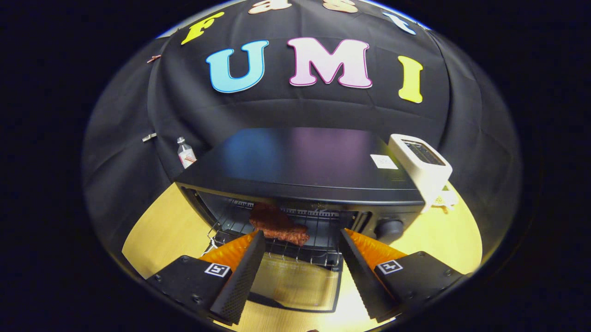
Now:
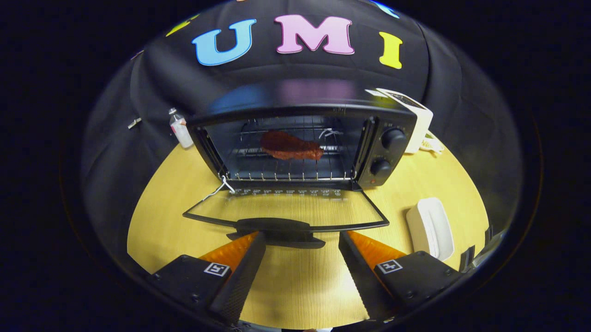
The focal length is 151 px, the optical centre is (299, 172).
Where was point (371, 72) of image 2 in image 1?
[389, 109]
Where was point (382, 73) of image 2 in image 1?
[401, 110]
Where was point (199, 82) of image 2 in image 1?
[212, 110]
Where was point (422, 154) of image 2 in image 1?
[434, 211]
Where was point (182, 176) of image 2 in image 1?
[183, 210]
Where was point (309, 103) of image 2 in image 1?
[281, 196]
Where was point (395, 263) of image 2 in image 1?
on the gripper
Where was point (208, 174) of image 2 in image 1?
hidden
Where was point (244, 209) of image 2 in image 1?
hidden
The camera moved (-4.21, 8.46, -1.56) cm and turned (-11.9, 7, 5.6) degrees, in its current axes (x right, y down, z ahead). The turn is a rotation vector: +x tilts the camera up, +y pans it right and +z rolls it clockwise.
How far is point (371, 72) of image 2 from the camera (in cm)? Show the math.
In image 1: (389, 109)
Lens distortion: too large to triangulate
Estimated depth ≈ 49.8 cm
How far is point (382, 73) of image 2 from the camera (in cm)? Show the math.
In image 1: (401, 110)
Lens distortion: too large to triangulate
Estimated depth ≈ 49.7 cm
